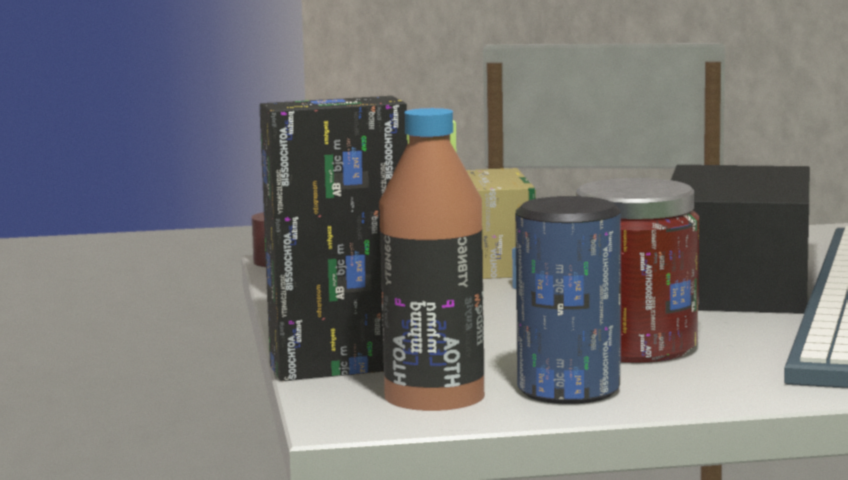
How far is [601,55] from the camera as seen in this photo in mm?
3274

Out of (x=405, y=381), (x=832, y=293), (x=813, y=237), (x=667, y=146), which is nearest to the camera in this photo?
(x=405, y=381)

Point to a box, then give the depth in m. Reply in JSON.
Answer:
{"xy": [751, 236], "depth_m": 1.377}

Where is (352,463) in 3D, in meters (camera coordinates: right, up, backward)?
(-0.042, -0.133, -1.114)

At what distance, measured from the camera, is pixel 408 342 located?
45.90 inches

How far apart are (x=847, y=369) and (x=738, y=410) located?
87 millimetres

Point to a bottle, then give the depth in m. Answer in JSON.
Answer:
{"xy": [432, 273], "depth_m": 1.152}

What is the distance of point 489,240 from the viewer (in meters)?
1.504

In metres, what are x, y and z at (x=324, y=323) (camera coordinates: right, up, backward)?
(-0.066, -0.055, -1.240)

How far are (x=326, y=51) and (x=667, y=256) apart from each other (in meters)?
5.407

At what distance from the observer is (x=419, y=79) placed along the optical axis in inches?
243.42

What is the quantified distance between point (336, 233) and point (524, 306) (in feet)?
0.455

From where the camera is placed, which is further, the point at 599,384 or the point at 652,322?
the point at 652,322

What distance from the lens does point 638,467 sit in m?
1.142

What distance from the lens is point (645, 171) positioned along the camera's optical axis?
5392mm

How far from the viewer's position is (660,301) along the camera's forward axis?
1252mm

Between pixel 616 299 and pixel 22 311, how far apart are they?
13.044 feet

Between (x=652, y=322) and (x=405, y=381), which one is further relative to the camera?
(x=652, y=322)

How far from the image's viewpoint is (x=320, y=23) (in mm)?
6593
